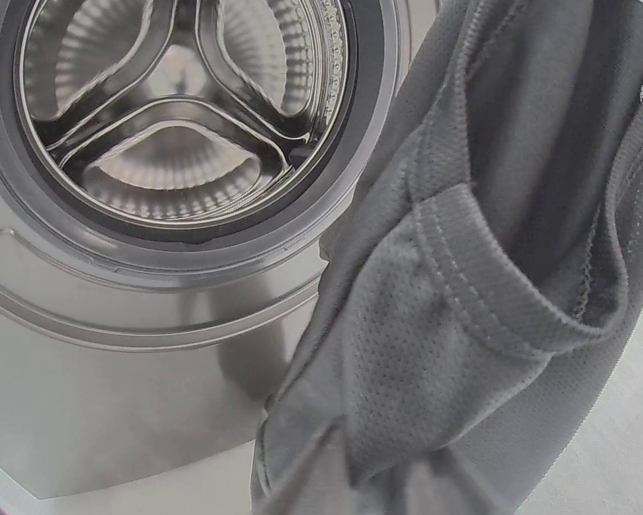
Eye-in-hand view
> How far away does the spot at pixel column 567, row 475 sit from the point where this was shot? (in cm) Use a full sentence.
The range from the camera to the spot at pixel column 567, row 475 is 33.0 cm.
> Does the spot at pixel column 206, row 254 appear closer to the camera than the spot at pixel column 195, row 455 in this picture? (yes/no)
yes
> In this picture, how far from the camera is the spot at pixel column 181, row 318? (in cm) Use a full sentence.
In camera coordinates, the spot at pixel column 181, row 318 has a depth of 25.3 cm.
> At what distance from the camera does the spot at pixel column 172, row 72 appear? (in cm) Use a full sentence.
The spot at pixel column 172, row 72 is at a depth of 36.8 cm.
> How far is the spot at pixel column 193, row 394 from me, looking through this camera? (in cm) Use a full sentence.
Measured from the camera, the spot at pixel column 193, row 394 is 29.1 cm away.
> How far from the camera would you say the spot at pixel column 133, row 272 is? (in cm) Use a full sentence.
The range from the camera to the spot at pixel column 133, row 272 is 20.9 cm.
